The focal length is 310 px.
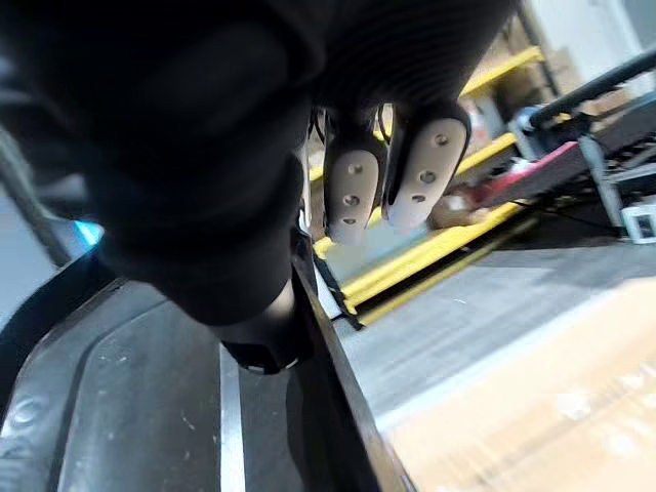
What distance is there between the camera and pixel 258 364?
3.51 inches

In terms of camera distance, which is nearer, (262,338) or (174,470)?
(262,338)

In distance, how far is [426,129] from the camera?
0.078m

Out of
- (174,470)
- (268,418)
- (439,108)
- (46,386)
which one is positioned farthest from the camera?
(46,386)

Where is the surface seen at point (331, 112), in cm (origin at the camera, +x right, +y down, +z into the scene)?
(0.3, -3.5, 7.4)

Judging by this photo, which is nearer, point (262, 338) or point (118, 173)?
point (118, 173)

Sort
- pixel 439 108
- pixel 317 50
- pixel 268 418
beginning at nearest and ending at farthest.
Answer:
1. pixel 317 50
2. pixel 439 108
3. pixel 268 418

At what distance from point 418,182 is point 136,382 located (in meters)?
0.172

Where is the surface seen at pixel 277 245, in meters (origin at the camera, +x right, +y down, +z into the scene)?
(-0.009, -0.003, 0.068)

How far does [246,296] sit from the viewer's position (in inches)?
2.68

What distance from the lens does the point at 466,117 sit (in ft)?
0.268

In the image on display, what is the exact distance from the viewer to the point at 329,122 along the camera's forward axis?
0.261 ft

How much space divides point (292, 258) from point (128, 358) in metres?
0.145

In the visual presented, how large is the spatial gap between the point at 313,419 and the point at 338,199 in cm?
6.6

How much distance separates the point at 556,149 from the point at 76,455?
1.533 m

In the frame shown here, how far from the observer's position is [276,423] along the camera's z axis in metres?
0.094

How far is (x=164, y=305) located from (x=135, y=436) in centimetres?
6.8

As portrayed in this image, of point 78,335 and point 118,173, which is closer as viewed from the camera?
point 118,173

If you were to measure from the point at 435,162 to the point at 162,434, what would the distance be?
15.4 centimetres

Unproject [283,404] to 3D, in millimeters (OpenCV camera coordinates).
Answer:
(-11, 46, 96)

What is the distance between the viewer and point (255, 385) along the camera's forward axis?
99 mm

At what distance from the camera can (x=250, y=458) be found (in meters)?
0.096

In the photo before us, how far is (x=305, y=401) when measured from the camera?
86 mm
